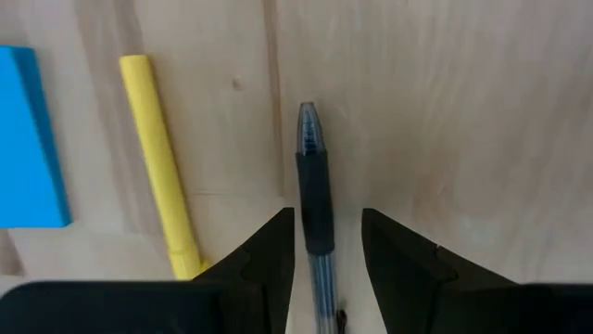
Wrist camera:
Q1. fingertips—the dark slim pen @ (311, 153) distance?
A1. Close to 1.0 in.

